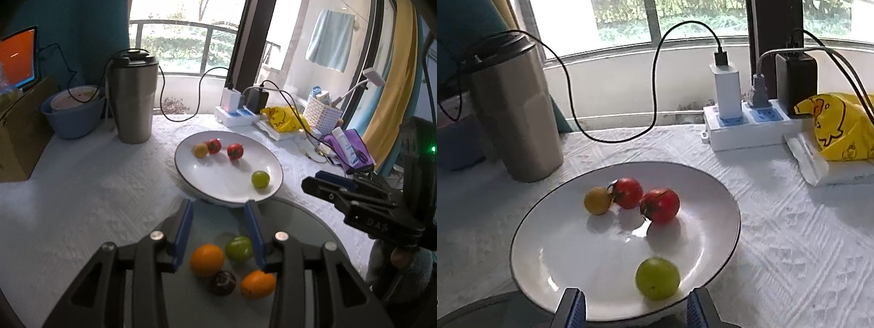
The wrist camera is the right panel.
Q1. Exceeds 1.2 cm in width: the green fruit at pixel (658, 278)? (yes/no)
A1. yes

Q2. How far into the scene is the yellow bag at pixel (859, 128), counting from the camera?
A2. The range from the camera to the yellow bag at pixel (859, 128) is 23.8 cm.

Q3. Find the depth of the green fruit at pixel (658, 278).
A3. Seen from the camera, the green fruit at pixel (658, 278) lies at a depth of 20.1 cm.

